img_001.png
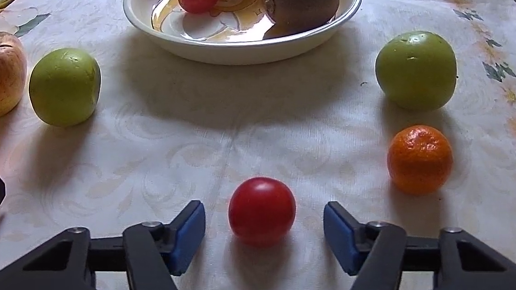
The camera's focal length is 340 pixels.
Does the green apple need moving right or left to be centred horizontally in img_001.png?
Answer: left
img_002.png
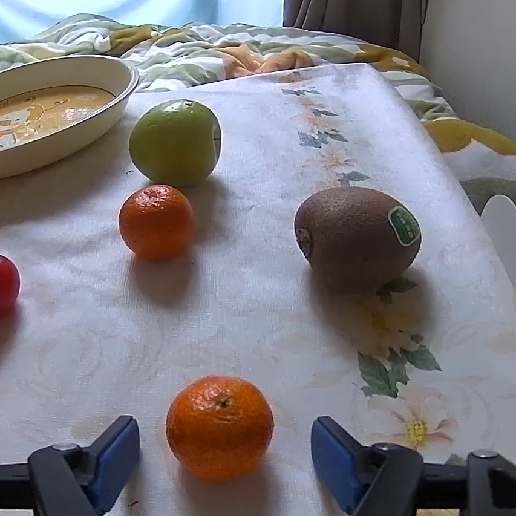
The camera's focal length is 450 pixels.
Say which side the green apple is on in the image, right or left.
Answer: left
